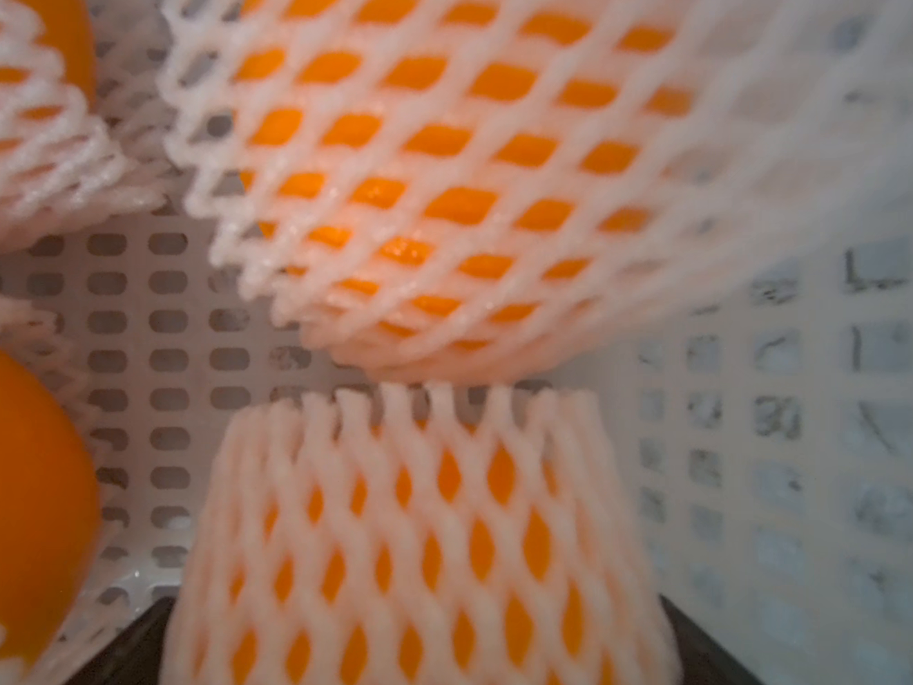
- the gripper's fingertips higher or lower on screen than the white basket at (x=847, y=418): lower
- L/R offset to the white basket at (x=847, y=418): right by 6.3 cm
